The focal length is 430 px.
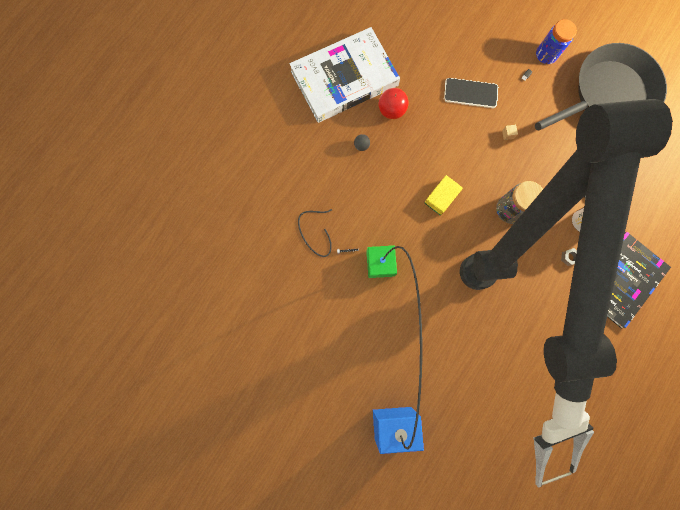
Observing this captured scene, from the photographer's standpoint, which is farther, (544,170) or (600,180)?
(544,170)

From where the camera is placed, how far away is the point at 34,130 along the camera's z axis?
116.6 cm

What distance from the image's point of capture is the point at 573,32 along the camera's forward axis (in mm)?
1121

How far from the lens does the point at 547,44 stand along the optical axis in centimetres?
116.2

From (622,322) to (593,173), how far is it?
706 mm

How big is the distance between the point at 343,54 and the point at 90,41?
0.695 meters

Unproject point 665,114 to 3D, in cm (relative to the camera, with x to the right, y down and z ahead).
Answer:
(38.3, -16.5, 50.9)

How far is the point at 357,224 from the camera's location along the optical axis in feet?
3.713

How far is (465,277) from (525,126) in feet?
1.524

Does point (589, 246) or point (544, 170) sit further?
point (544, 170)

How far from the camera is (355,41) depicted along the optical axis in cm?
118.8

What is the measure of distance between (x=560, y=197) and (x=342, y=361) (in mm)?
634

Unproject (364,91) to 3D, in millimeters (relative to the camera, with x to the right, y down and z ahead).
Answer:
(66, -433, 1162)

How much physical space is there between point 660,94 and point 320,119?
923 mm

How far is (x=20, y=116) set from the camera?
46.14 inches

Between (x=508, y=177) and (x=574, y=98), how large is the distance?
304mm

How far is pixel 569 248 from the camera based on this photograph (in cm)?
112.8

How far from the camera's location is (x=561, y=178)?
0.637 meters

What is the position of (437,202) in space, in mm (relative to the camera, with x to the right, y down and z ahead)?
(251, -134, 1112)

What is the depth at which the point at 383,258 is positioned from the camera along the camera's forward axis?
1048 mm
